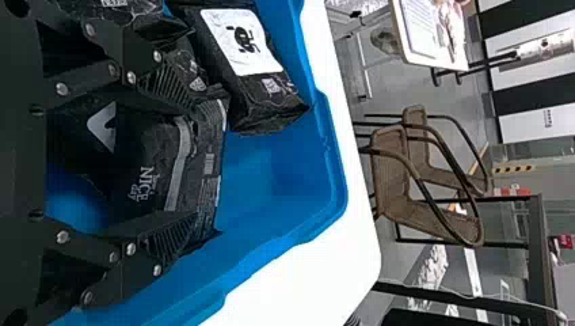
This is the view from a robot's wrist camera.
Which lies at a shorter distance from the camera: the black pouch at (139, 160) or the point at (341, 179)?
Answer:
black pouch at (139, 160)
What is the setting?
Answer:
It's an indoor room with a blue bin on a white tabletop and chairs on a grey floor.
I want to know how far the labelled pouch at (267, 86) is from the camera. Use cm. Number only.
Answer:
24.2
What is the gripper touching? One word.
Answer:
Pouch
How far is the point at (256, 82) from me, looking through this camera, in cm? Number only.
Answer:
23.5
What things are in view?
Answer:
Black pouches, a blue bin, a white table, woven chairs and a gripper
